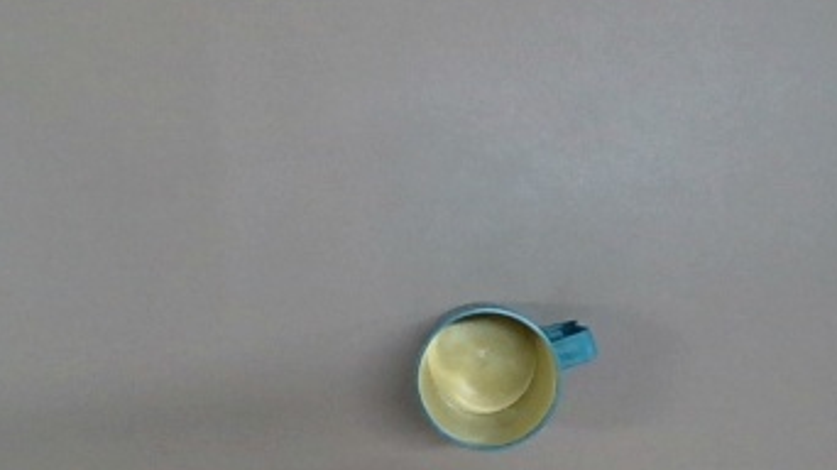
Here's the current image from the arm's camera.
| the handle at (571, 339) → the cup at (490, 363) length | 5.5 centimetres |
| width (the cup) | 9.1 centimetres |
